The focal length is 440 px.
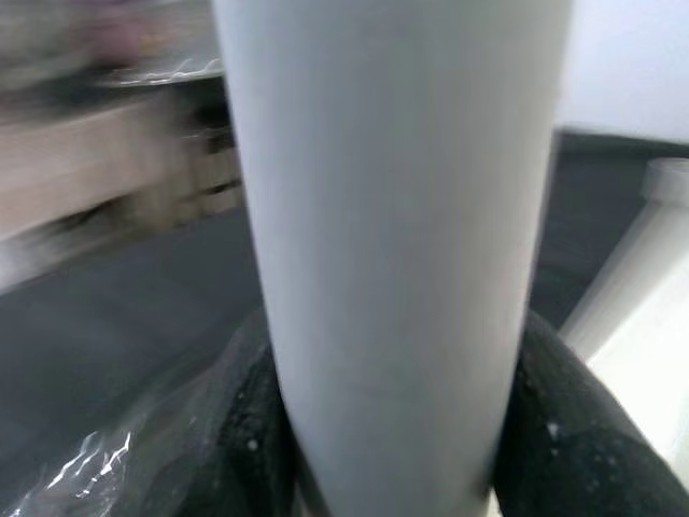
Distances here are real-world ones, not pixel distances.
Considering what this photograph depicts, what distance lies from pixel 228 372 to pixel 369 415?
0.072 ft

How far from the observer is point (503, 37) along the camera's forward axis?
46mm

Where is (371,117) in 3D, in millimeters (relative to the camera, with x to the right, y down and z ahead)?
(3, -16, 50)

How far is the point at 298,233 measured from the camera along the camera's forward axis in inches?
2.11

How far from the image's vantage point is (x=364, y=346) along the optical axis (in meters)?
0.054

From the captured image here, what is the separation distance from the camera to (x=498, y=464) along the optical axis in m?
0.066

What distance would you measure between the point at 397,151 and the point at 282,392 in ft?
0.123

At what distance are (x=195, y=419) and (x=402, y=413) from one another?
0.028 metres

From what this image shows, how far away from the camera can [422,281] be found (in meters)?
0.053

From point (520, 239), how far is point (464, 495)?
0.039 meters

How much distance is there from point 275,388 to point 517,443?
36mm

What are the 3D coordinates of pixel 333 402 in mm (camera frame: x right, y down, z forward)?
(-2, 20, 58)

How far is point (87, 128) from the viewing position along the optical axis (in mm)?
864

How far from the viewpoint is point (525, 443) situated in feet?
0.202

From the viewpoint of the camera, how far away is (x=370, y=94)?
4.9 cm

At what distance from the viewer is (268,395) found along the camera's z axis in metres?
0.061

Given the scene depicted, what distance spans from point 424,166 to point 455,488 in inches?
1.81

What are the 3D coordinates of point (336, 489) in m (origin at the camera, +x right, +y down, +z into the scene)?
(-0.001, 0.034, 0.063)
